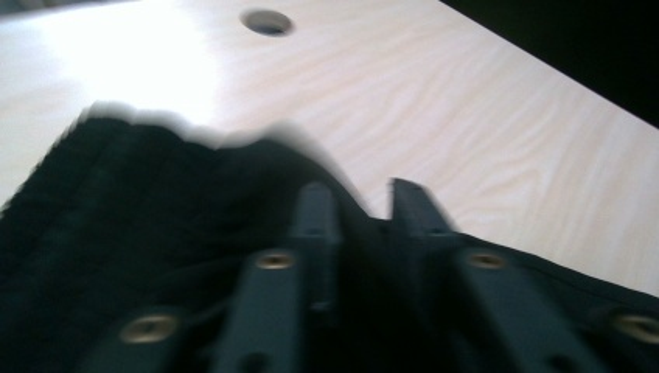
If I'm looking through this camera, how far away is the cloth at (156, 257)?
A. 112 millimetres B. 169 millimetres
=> B
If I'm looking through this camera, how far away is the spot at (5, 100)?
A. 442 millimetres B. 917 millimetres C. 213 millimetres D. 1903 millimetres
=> C
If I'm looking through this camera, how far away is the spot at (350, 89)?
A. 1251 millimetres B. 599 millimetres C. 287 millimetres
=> C
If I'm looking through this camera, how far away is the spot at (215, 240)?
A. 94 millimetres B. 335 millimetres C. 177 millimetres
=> C
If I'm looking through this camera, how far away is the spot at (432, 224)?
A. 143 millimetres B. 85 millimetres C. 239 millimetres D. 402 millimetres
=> B
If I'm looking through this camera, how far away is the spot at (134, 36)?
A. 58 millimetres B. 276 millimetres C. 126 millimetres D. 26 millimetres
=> B
